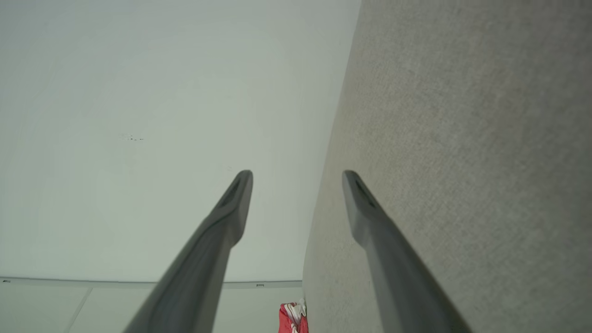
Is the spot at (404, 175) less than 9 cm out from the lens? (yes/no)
No
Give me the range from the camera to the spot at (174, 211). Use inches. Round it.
~31 in
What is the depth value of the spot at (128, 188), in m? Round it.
~0.71 m
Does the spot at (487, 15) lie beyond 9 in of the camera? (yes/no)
No
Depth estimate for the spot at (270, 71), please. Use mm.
~548 mm
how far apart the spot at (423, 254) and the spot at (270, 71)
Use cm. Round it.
~51 cm
